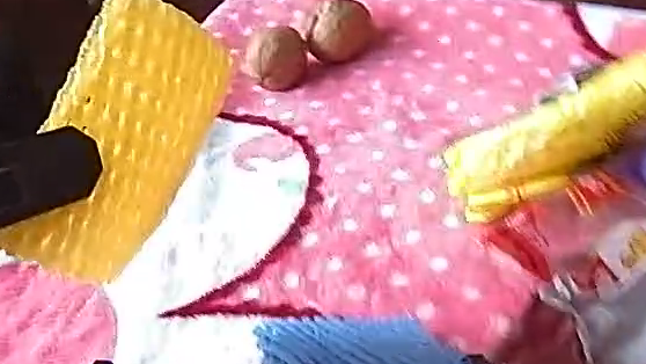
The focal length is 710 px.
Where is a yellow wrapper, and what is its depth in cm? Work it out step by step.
Position in the image: (147, 85)
Edge pixels: (54, 270), (182, 14)
Size in pixels = sqrt((182 - 54)**2 + (270 - 14)**2) = 286 px
Physical size ~ 7.4 cm
Depth = focal length * physical size / size in pixels = 710 * 7.4 / 286 = 18.4 cm
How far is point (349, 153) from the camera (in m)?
0.321
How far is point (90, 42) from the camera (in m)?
0.176
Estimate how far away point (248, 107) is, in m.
0.371
